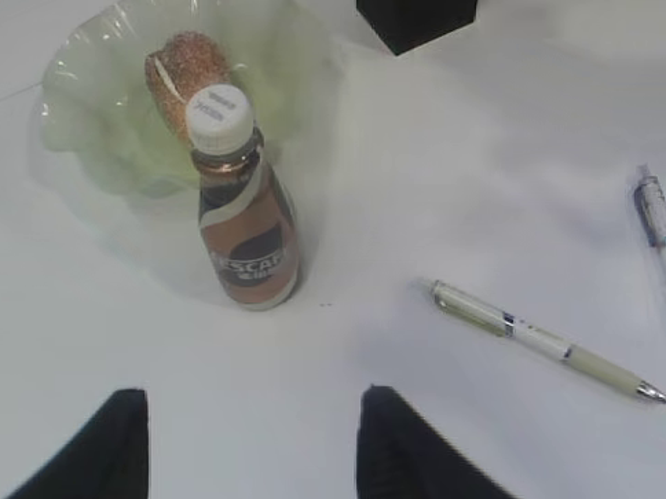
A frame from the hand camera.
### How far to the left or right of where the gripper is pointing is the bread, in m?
left 0.050

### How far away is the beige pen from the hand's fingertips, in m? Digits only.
0.324

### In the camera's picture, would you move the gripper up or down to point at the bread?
up

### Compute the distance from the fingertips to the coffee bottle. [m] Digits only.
0.245

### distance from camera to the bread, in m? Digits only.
0.491

